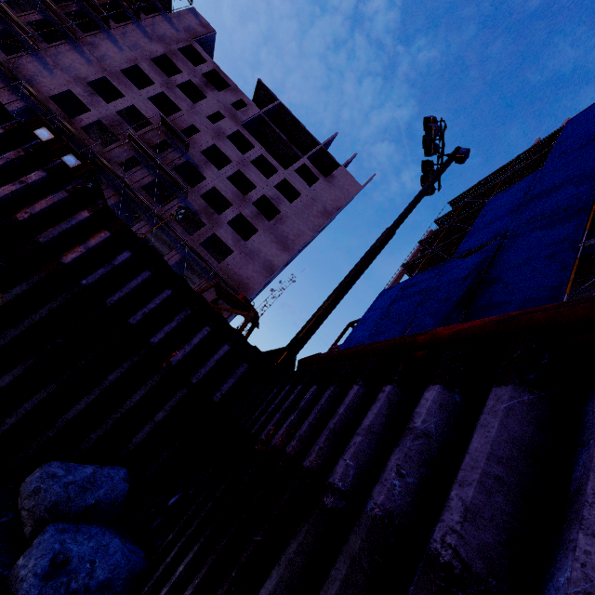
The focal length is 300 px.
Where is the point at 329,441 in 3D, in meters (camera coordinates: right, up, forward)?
(0.29, -1.28, 2.65)

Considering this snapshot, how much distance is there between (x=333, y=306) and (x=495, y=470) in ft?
20.6

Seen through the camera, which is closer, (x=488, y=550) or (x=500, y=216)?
(x=488, y=550)

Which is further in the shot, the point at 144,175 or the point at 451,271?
the point at 144,175

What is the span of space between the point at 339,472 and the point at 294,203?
36.5m

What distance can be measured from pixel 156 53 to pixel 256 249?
26.2 m

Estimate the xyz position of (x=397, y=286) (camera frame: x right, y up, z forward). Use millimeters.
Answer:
(8446, 903, 25141)

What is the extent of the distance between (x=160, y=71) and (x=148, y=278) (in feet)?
134

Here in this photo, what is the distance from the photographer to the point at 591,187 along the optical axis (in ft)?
46.5

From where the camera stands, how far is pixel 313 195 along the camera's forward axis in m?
37.8

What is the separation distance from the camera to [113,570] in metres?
3.14

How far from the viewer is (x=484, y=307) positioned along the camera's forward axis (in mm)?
13414

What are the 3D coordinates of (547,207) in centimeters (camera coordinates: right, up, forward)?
(1338, 481, 1595)

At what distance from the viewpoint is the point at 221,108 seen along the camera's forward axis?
3616cm

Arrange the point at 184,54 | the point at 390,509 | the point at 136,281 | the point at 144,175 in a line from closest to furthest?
the point at 390,509
the point at 136,281
the point at 144,175
the point at 184,54

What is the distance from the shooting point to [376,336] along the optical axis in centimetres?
2055

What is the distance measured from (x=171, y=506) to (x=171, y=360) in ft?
7.11

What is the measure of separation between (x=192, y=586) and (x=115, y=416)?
3.08 metres

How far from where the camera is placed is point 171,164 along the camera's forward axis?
31.9 m

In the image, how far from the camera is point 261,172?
39719mm

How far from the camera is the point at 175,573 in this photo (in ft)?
9.52

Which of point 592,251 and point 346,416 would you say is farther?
point 592,251

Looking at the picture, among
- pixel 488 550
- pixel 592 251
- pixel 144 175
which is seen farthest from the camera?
pixel 144 175
